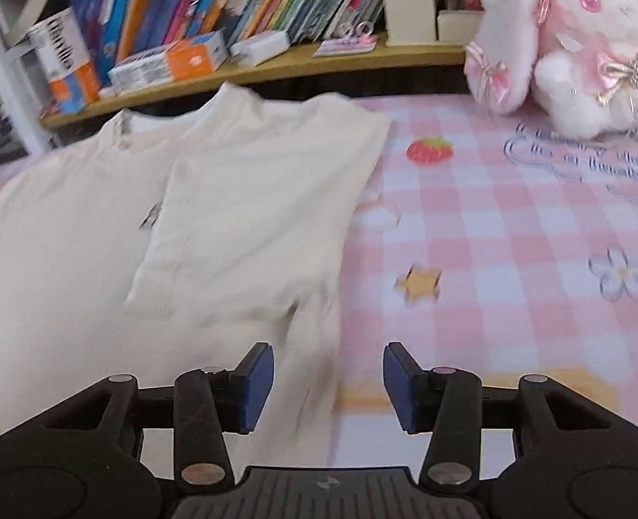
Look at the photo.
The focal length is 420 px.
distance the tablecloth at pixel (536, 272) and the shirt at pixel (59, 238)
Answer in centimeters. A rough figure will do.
39 cm.
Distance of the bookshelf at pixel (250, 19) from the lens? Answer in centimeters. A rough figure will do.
45 cm.
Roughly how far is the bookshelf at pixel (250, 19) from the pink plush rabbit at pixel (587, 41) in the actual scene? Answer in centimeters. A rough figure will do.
38 cm.
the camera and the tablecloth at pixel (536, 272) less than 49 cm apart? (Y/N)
Y.
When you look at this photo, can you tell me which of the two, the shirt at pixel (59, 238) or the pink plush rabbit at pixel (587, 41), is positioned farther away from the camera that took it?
The shirt.
